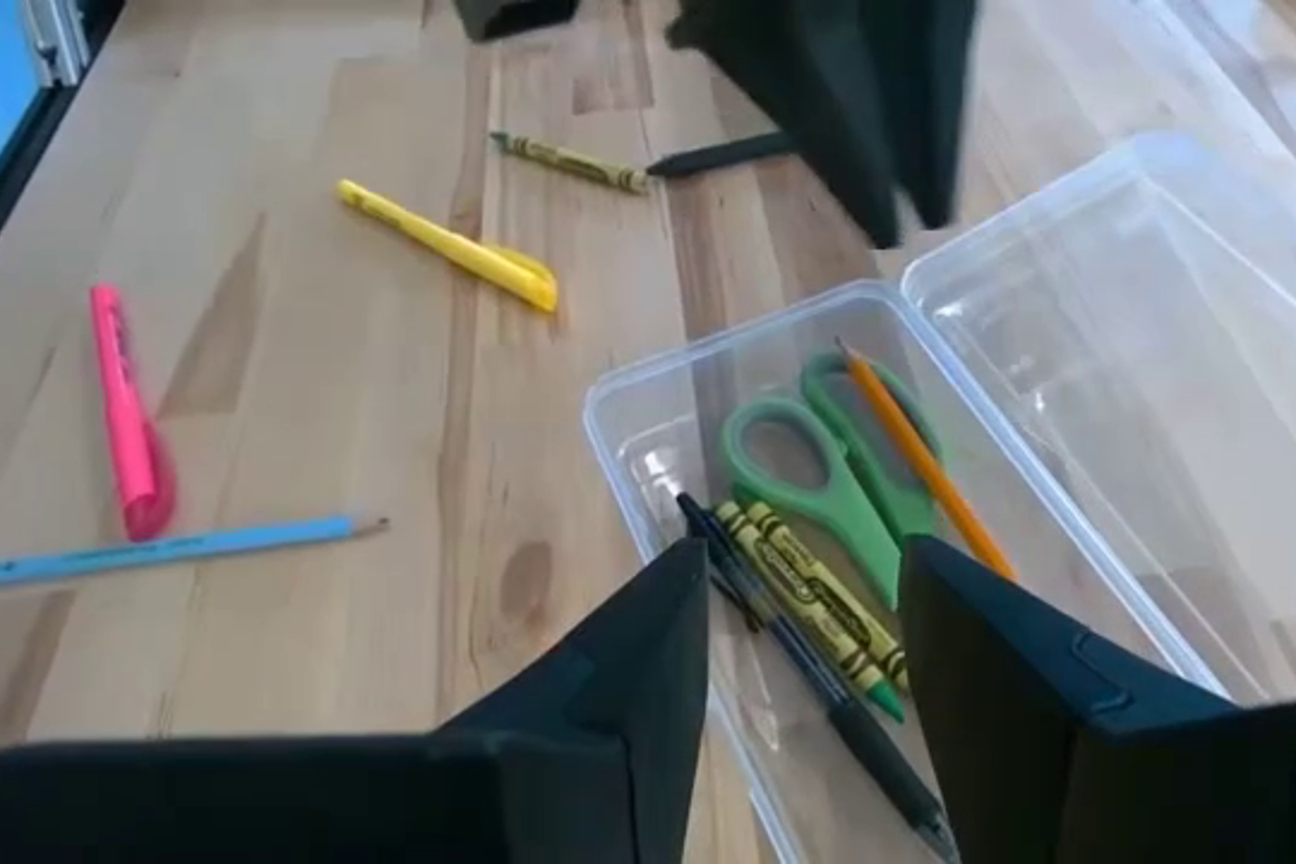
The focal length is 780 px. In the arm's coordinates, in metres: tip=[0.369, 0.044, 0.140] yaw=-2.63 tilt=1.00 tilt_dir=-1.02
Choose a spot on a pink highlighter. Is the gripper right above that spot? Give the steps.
Pink highlighter: pixel (140, 457)
Where the gripper would land: (791, 802)
Gap right in the image ≈ -0.236 m
Gap up in the image ≈ 0.114 m
Image right, in the arm's axes = (cos(yaw), sin(yaw)) = (cos(-2.63), sin(-2.63)) = (-0.872, -0.490)
Image up, in the arm's axes = (-sin(yaw), cos(yaw)) = (0.490, -0.872)
Move = gap right · image right + gap up · image up = -0.236 · (-0.872, -0.490) + 0.114 · (0.490, -0.872) = (0.262, 0.016) m
Target = tip + move = (0.369, 0.044) + (0.262, 0.016) = (0.631, 0.060) m
Distance to move = √(0.262² + 0.016²) = 0.262 m
Lined up (within 0.02 m)? 0.262 ≥ 0.02, so no
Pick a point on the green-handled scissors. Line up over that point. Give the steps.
Green-handled scissors: pixel (870, 502)
Where the gripper would land: (791, 802)
Gap right in the image ≈ 0.031 m
Gap up in the image ≈ 0.094 m
Image right, in the arm's axes = (cos(yaw), sin(yaw)) = (cos(-2.63), sin(-2.63)) = (-0.872, -0.490)
Image up, in the arm's axes = (-sin(yaw), cos(yaw)) = (0.490, -0.872)
Move = gap right · image right + gap up · image up = 0.031 · (-0.872, -0.490) + 0.094 · (0.490, -0.872) = (0.019, -0.097) m
Target = tip + move = (0.369, 0.044) + (0.019, -0.097) = (0.388, -0.053) m
Distance to move = √(0.019² + (-0.097)²) = 0.099 m
Lined up to begin with (within 0.02 m)? 0.099 ≥ 0.02, so no
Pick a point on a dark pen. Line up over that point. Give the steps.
Dark pen: pixel (848, 716)
Where the gripper would land: (791, 802)
Gap right in the image ≈ 0.017 m
Gap up in the image ≈ 0.022 m
Image right, in the arm's axes = (cos(yaw), sin(yaw)) = (cos(-2.63), sin(-2.63)) = (-0.872, -0.490)
Image up, in the arm's axes = (-sin(yaw), cos(yaw)) = (0.490, -0.872)
Move = gap right · image right + gap up · image up = 0.017 · (-0.872, -0.490) + 0.022 · (0.490, -0.872) = (-0.004, -0.028) m
Target = tip + move = (0.369, 0.044) + (-0.004, -0.028) = (0.365, 0.016) m
Distance to move = √((-0.004)² + (-0.028)²) = 0.028 m
Lined up to begin with (within 0.02 m)? 0.028 ≥ 0.02, so no
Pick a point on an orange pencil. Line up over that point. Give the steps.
Orange pencil: pixel (896, 423)
Where the gripper would land: (791, 802)
Gap right in the image ≈ 0.044 m
Gap up in the image ≈ 0.128 m
Image right, in the arm's axes = (cos(yaw), sin(yaw)) = (cos(-2.63), sin(-2.63)) = (-0.872, -0.490)
Image up, in the arm's axes = (-sin(yaw), cos(yaw)) = (0.490, -0.872)
Move = gap right · image right + gap up · image up = 0.044 · (-0.872, -0.490) + 0.128 · (0.490, -0.872) = (0.024, -0.133) m
Target = tip + move = (0.369, 0.044) + (0.024, -0.133) = (0.393, -0.089) m
Distance to move = √(0.024² + (-0.133)²) = 0.135 m
Lined up to begin with (within 0.02 m)? 0.135 ≥ 0.02, so no
